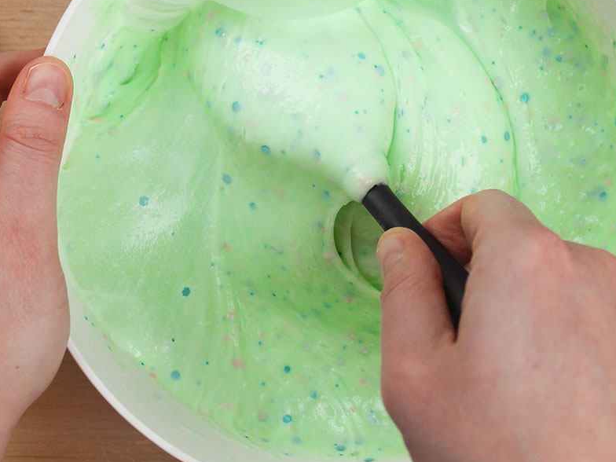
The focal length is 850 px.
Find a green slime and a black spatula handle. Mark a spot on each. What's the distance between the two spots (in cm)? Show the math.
Green slime: at (313, 125), depth ≈ 31.5 cm
Black spatula handle: at (405, 218), depth ≈ 27.9 cm
Difference in the image plane ≈ 4.4 cm
Depth difference = 31.5 - 27.9 = 3.6 cm
Distance = sqrt(difference in the image plane^2 + depth difference^2) = sqrt(4.4^2 + 3.6^2) = 5.7 cm
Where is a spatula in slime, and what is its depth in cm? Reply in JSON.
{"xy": [295, 22], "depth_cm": 32.2}
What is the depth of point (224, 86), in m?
0.315
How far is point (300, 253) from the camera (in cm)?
33.2
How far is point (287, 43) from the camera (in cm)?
31.9
